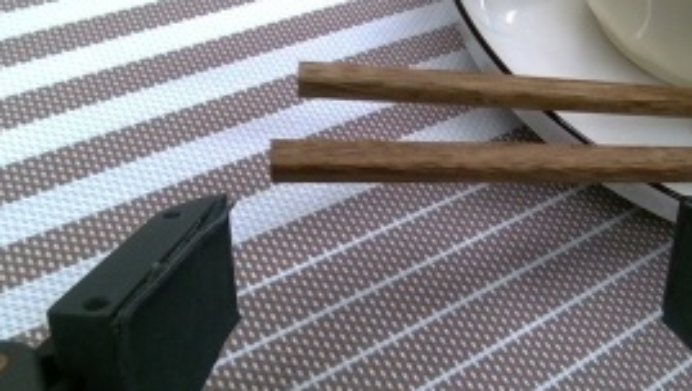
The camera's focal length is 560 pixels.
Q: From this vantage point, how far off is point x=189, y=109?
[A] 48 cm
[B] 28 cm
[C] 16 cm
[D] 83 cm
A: C
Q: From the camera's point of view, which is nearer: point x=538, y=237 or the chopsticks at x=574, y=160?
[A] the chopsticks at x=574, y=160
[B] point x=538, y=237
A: A
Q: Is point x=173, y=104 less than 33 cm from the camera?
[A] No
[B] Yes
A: B
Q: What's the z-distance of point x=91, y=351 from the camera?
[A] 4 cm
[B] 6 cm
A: B
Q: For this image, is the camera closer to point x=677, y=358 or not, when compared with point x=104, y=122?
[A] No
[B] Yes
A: B
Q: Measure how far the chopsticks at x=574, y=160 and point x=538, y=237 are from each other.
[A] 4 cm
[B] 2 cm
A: A
